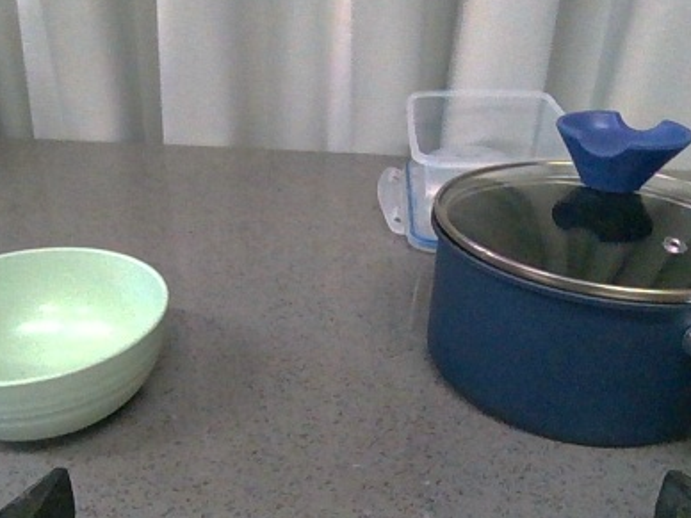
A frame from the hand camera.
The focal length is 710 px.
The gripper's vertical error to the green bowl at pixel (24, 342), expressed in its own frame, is 0.139 m down.
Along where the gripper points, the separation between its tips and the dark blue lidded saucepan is 0.193 m.
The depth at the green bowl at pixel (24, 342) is 0.404 m.
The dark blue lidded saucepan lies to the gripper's right.
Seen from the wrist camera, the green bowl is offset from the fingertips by 0.162 m left.
